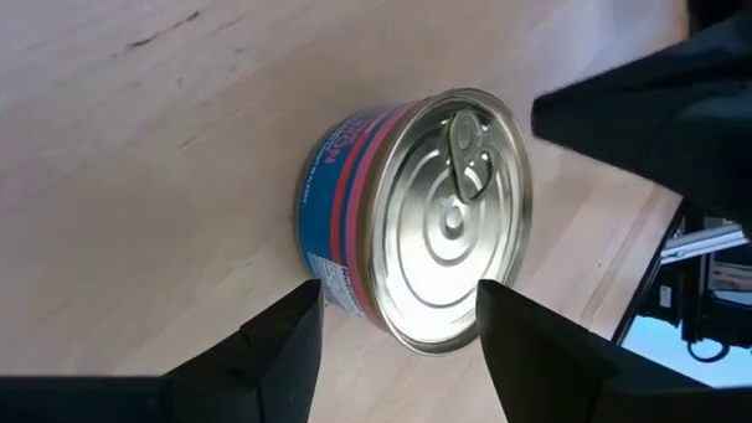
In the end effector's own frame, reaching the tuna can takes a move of 6 millimetres right, 24 millimetres up and 20 millimetres forward.
